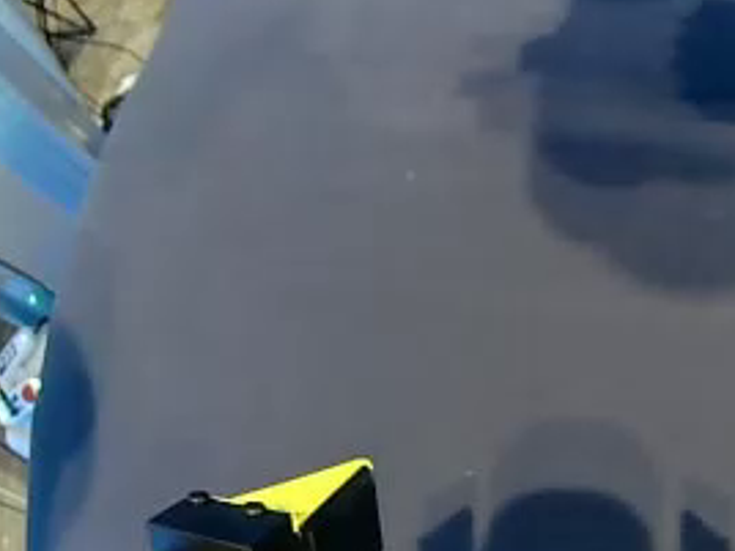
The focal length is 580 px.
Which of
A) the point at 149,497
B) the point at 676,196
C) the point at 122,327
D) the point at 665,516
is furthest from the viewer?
the point at 122,327

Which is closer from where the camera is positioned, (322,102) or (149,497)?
(149,497)

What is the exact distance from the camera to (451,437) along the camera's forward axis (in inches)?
9.30

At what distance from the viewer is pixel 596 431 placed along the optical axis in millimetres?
215

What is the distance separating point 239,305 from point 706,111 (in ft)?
0.845

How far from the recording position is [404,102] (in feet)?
0.997

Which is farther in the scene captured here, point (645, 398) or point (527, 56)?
point (527, 56)

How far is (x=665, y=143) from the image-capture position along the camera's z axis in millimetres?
245

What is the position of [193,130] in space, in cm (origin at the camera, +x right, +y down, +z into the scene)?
(-11.8, -8.8, 35.5)

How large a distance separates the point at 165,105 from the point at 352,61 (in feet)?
0.464

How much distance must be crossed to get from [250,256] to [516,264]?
14.0 cm

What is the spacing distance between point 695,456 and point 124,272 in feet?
1.052

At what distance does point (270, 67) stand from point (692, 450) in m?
0.320

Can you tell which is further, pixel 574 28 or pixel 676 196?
pixel 574 28

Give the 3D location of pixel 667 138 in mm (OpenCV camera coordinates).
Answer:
(142, -68, 245)

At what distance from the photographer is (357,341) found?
26.5 centimetres

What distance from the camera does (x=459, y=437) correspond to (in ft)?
0.771

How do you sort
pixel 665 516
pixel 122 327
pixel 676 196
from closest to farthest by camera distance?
pixel 665 516, pixel 676 196, pixel 122 327

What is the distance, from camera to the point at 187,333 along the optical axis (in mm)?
302

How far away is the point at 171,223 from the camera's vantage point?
0.333 metres

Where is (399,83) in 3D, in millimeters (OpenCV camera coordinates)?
(13, -105, 310)

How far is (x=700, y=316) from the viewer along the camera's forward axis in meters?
0.213

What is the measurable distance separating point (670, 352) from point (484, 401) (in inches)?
3.23
